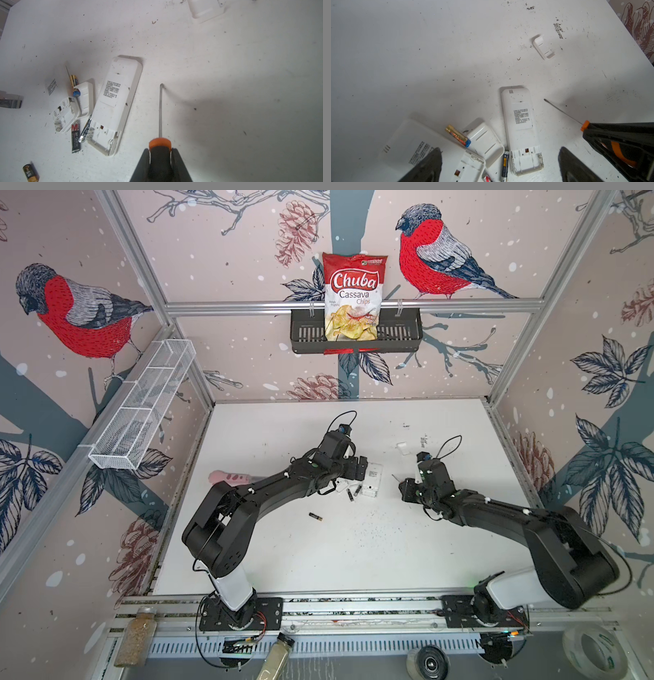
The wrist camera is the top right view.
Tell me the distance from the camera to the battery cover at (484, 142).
Roughly 0.193 m
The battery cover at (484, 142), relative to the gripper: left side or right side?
Left
